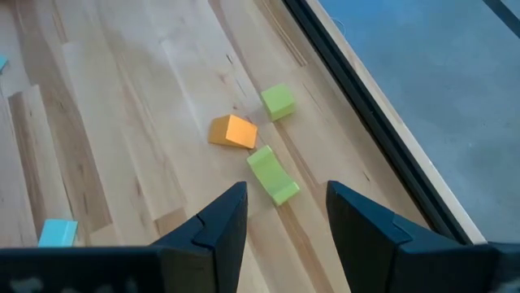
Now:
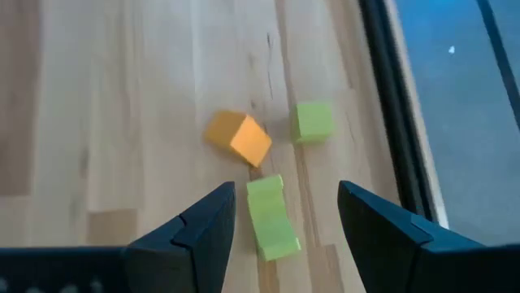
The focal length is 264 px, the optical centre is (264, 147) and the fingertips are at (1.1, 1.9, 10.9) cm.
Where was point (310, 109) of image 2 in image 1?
[272, 92]
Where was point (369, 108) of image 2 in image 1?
[319, 74]
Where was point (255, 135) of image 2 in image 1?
[243, 127]
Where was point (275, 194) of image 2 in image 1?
[269, 158]
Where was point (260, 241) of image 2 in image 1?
[270, 193]
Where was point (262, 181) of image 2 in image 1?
[256, 153]
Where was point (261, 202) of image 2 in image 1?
[262, 167]
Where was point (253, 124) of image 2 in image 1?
[239, 119]
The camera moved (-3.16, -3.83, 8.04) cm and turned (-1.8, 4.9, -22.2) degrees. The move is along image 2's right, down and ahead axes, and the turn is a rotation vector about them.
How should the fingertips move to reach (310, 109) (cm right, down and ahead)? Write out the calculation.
Same point in image 1: (272, 92)
Lens distortion: small
Corrected for the turn = (272, 92) rotated by (1.8, -4.9, 22.2) degrees = (272, 86)
Disparity in x = 272 − 310 = -38 px
Pixels from centre = 272 − 264 = 8 px
Depth = (focal length × move right − pixels from centre × move ahead) / disparity = (264 × (-3.16) − 8 × 8.04) / (-38) = (-834.24 − 64.32) / (-38) = -898.56 / (-38) = 23.6 cm
Right of the camera = (x − centre x) × depth / focal length = (310 − 264) × 23.6 / 264 = 4.1 cm
Down from the camera = (y − centre y) × depth / focal length = (109 − 147) × 23.6 / 264 = -3.4 cm
From the fingertips = (right, down, depth) − fingertips = (4.1, -3.4, 23.6) − (1.1, 1.9, 10.9) = (3.0, -5.3, 12.7) cm
Between the fingers? no
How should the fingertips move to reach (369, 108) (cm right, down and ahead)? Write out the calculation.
Same point in image 1: (319, 74)
Lens distortion: small
Corrected for the turn = (319, 74) rotated by (1.8, -4.9, 22.2) degrees = (321, 88)
Disparity in x = 321 − 369 = -48 px
Pixels from centre = 321 − 264 = 57 px
Depth = (focal length × move right − pixels from centre × move ahead) / disparity = (264 × (-3.16) − 57 × 8.04) / (-48) = (-834.24 − 458.28) / (-48) = -1292.52 / (-48) = 26.9 cm
Right of the camera = (x − centre x) × depth / focal length = (369 − 264) × 26.9 / 264 = 10.7 cm
Down from the camera = (y − centre y) × depth / focal length = (108 − 147) × 26.9 / 264 = -4.0 cm
From the fingertips = (right, down, depth) − fingertips = (10.7, -4.0, 26.9) − (1.1, 1.9, 10.9) = (9.6, -5.9, 16.0) cm
Between the fingers? no
